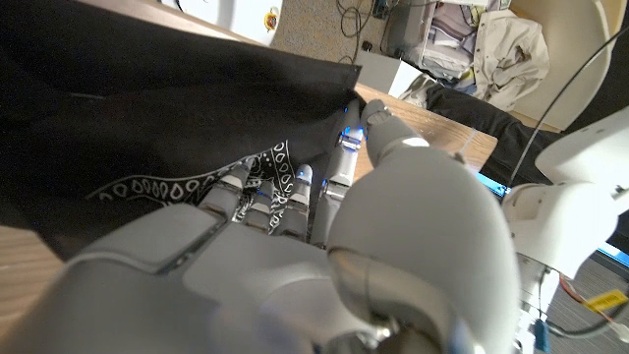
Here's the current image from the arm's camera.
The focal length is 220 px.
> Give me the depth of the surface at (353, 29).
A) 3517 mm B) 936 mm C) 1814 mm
B) 936 mm
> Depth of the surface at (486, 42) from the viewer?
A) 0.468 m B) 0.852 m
B) 0.852 m
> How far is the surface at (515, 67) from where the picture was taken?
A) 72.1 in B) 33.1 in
B) 33.1 in
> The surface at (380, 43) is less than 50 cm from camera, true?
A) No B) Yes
A) No
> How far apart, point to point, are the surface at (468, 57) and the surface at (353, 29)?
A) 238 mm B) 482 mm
B) 482 mm
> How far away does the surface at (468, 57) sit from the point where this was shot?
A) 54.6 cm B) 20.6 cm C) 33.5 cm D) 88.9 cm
D) 88.9 cm
